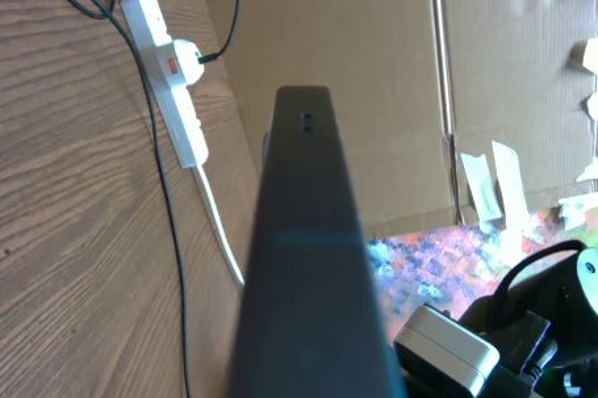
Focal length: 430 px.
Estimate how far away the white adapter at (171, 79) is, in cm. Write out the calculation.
True size ~ 6.6 cm
Edge pixels: (151, 87), (203, 68)
Size in the image = sqrt((203 - 151)**2 + (87 - 68)**2) = 55 px
Depth = focal length * true size / size in the image = 430 * 6.6 / 55 = 51.6 cm
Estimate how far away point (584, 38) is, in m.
0.835
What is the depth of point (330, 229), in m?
0.063
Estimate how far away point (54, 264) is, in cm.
30.4
